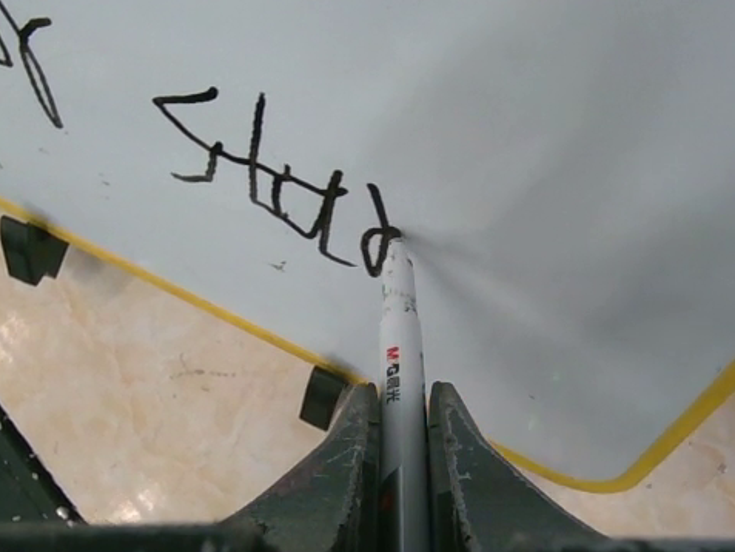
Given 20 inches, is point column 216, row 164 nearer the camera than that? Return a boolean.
True

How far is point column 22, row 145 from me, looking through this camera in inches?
It's 10 inches away.

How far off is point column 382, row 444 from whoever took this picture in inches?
Point column 382, row 444 sits about 4 inches away.

